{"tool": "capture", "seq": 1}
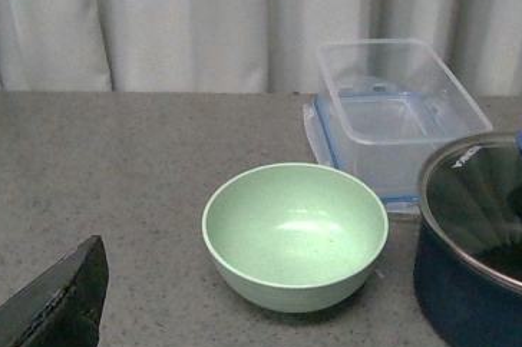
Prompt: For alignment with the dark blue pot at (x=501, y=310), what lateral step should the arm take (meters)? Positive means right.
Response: 0.121

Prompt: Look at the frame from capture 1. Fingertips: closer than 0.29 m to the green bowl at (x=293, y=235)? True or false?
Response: false

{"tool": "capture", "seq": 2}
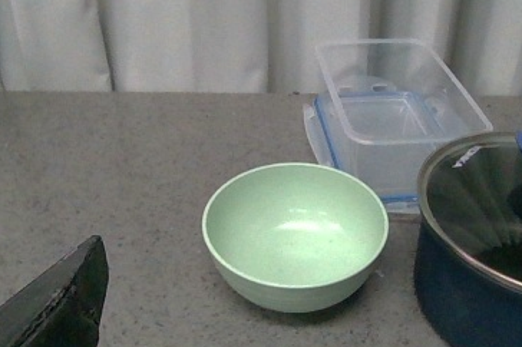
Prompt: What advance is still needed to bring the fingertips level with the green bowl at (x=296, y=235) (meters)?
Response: 0.285

